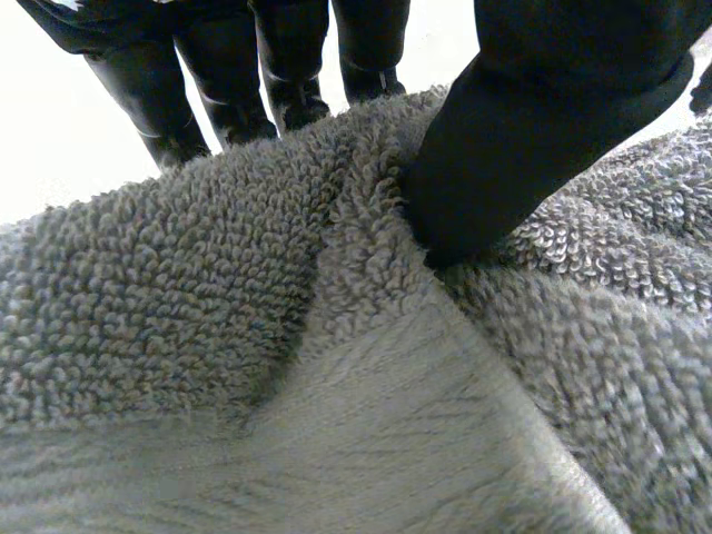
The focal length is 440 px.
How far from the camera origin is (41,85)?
1.752ft

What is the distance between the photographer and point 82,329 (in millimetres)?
90

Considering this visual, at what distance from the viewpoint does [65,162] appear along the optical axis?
51.9cm

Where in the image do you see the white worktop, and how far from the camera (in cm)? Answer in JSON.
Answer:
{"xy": [45, 145], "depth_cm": 56.2}

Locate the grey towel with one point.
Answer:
(224, 299)

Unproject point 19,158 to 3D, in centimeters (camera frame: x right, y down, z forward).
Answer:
(-43.6, -14.5, 55.9)

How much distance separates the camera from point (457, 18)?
2.076 ft

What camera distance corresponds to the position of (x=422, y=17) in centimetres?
62.0

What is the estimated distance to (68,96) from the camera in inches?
21.50

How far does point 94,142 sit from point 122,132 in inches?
1.55

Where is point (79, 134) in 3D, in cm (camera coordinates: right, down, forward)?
(-36.4, -17.9, 56.8)

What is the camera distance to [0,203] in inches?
16.73

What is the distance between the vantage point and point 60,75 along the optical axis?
53.5 centimetres
